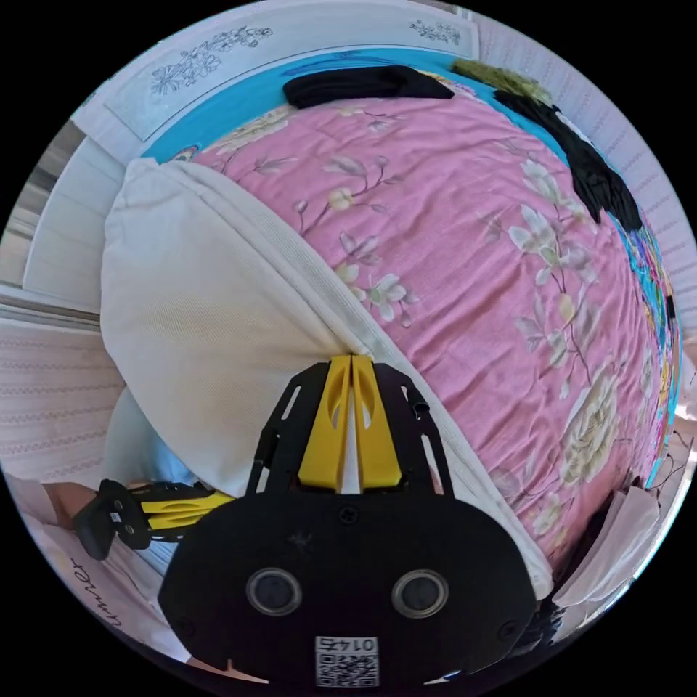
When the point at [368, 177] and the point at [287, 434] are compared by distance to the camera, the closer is the point at [287, 434].
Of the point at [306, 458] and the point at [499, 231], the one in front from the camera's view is the point at [306, 458].
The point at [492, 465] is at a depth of 0.15 metres.
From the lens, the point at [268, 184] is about 0.17 metres away.
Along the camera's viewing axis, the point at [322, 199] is 0.16 metres out.
